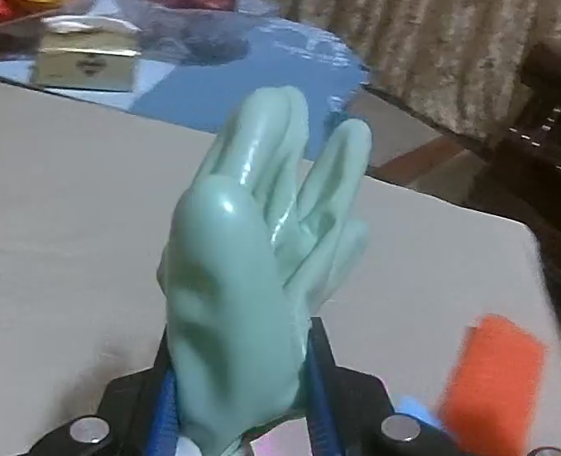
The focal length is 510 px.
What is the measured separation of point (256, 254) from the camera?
0.310 feet

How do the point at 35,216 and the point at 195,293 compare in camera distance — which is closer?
the point at 195,293

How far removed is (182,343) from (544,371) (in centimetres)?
37.5

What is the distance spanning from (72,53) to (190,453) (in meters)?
0.519

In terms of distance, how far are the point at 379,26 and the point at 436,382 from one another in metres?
2.113

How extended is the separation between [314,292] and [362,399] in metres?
0.034

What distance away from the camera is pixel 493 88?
196.3 centimetres

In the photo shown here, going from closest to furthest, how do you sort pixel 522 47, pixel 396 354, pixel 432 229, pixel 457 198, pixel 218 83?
pixel 396 354 → pixel 432 229 → pixel 218 83 → pixel 457 198 → pixel 522 47

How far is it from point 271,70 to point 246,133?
670mm

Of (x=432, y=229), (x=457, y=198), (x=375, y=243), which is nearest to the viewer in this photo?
(x=375, y=243)

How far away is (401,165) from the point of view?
1.728 metres

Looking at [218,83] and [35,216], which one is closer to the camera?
[35,216]

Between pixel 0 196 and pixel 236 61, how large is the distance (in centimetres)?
46.0

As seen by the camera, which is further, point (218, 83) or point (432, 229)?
point (218, 83)

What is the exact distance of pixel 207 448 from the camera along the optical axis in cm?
10.4

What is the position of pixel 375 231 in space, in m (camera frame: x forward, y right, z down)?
(0.459, 0.087, 0.003)

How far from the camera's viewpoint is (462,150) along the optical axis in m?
1.993

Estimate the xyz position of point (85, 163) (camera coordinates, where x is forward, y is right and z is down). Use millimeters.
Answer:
(430, -175, -57)

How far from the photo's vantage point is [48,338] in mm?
283

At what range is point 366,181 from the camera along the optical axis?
1.727ft

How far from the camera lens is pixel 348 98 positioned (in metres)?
0.974

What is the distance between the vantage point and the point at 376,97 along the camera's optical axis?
220.6 cm

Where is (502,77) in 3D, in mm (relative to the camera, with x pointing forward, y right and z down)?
(1924, 943, -617)
